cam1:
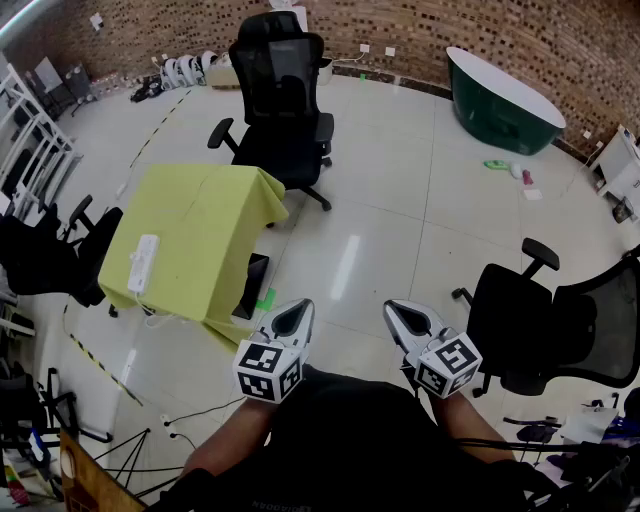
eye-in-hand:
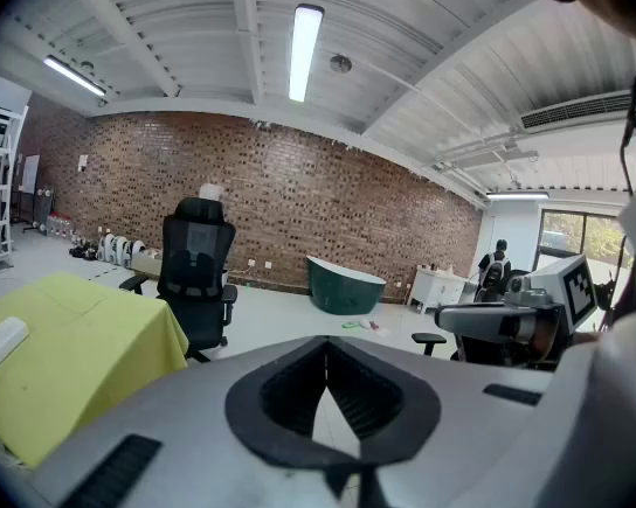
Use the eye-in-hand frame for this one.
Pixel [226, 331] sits 1.50 m from the camera.
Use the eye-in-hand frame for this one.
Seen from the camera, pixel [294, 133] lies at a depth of 2.33 m.
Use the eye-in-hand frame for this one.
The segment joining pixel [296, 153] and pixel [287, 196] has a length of 0.67 m.
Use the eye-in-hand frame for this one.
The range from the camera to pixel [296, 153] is 2.39 m.
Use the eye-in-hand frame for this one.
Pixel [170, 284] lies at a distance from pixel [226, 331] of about 0.72 m.
